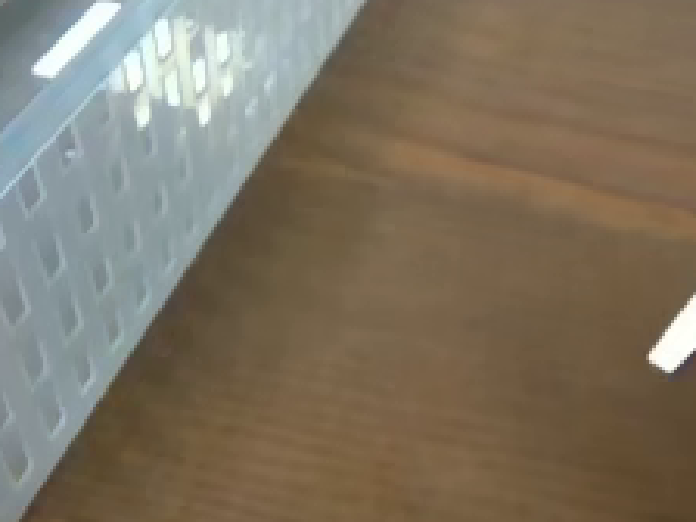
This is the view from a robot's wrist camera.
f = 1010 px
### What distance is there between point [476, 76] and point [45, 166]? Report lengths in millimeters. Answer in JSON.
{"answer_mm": 190}

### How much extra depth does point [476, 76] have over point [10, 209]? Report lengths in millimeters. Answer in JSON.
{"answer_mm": 159}

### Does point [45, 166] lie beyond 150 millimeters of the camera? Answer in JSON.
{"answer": true}

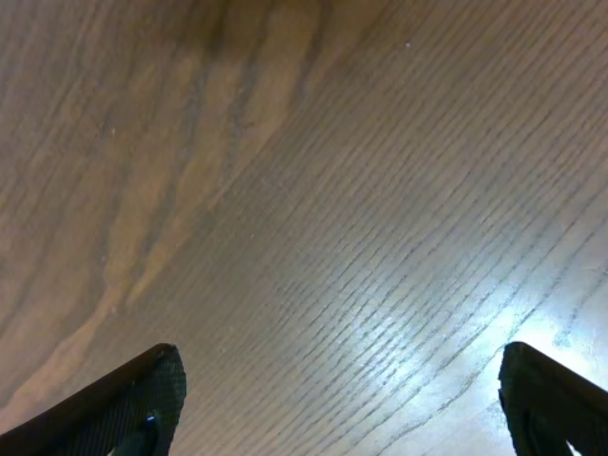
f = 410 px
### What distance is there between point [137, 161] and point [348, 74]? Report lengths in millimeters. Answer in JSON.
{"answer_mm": 113}

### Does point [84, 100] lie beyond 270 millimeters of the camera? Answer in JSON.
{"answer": false}

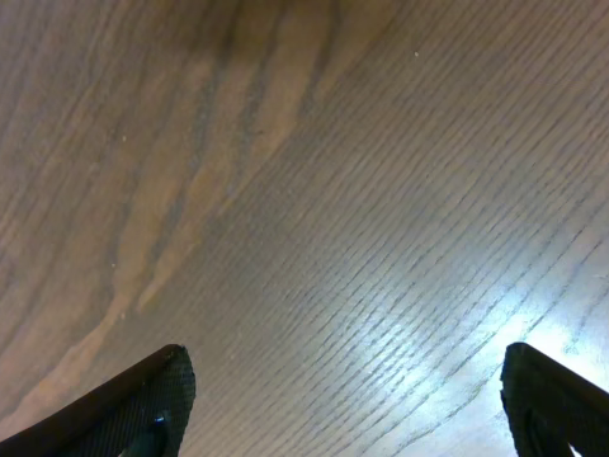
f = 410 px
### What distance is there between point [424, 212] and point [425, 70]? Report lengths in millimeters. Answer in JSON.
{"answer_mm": 64}

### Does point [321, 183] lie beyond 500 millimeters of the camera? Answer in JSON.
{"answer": false}

